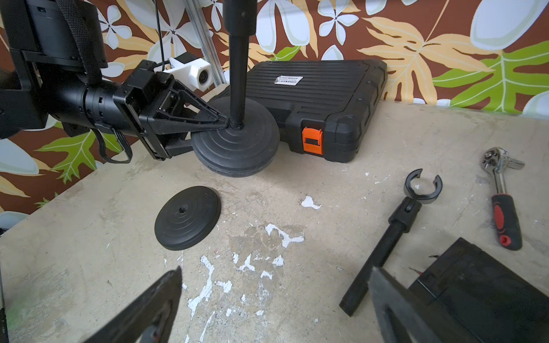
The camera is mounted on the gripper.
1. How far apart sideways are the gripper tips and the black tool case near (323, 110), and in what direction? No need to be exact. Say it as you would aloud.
three inches to the right
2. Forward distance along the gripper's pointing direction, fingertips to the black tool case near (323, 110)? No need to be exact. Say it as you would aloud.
eleven inches
